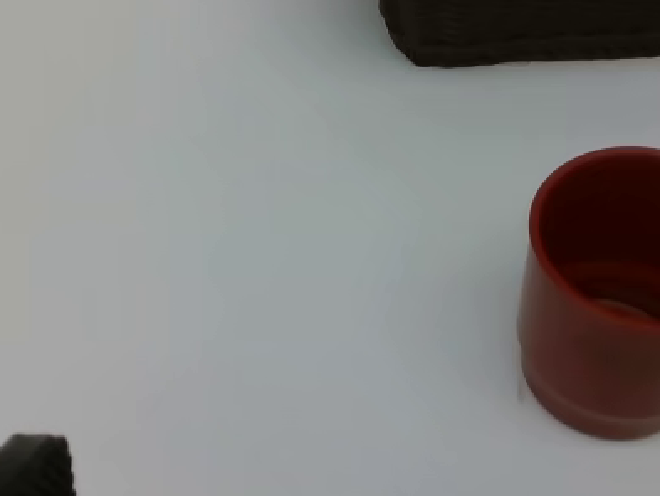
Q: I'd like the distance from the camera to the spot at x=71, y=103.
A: 53.8 centimetres
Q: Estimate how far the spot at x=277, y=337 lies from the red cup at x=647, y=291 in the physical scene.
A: 16.2 centimetres
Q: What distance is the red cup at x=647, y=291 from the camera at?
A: 44.0 centimetres
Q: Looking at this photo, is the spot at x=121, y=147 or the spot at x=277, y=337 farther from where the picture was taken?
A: the spot at x=121, y=147
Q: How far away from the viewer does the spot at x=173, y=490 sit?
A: 40.6 centimetres
